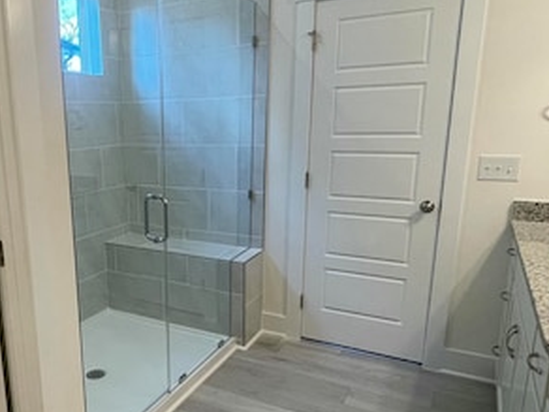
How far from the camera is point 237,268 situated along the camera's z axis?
10.2 ft

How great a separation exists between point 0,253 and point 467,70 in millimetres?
2434

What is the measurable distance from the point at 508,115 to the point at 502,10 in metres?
0.50

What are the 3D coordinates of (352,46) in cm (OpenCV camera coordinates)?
(37, -88, 293)

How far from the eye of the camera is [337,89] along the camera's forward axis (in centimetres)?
299

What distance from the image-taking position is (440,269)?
2.98 metres

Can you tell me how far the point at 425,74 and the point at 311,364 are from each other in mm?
1757

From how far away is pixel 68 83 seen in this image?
271 cm

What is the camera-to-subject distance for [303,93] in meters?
3.04

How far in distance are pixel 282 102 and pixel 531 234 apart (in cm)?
147

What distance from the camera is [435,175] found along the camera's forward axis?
292 cm

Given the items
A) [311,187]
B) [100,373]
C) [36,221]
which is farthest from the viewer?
[311,187]

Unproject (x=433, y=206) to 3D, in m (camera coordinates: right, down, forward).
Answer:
(0.81, 0.02, 2.93)

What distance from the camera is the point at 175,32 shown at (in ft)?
10.1

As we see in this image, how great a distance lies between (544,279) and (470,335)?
127cm

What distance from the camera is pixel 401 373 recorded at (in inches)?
118

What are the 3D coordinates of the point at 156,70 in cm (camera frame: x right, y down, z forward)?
(-80, -87, 307)

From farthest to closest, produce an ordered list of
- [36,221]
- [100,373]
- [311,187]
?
[311,187], [100,373], [36,221]

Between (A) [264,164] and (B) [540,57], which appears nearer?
(B) [540,57]

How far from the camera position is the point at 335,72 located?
2.97 meters

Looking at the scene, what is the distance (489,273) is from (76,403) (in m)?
2.29

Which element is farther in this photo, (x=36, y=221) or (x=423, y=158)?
(x=423, y=158)

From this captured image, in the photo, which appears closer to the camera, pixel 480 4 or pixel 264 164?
pixel 480 4
